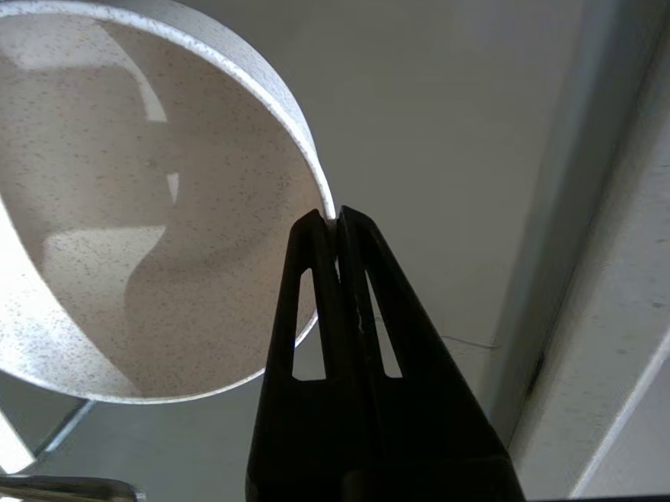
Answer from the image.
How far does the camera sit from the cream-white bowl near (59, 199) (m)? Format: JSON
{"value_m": 0.153}
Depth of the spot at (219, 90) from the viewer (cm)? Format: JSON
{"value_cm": 13.8}
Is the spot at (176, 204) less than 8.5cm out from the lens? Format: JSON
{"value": false}
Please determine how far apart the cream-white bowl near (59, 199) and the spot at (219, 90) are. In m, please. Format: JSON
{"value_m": 0.066}
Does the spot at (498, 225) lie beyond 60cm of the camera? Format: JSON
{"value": false}
